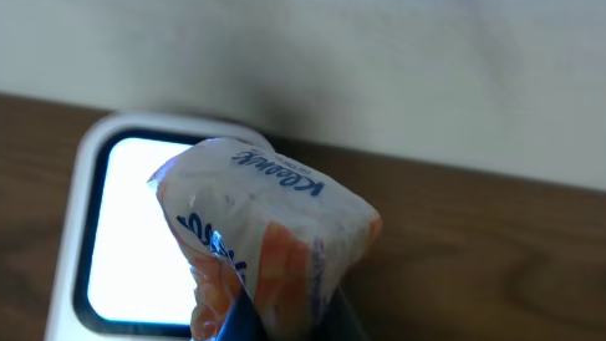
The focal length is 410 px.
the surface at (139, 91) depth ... 9.5 inches
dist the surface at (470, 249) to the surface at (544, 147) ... 3.4 inches
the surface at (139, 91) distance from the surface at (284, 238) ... 8.0 inches
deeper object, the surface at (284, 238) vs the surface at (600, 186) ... the surface at (600, 186)
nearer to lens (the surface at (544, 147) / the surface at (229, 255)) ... the surface at (229, 255)
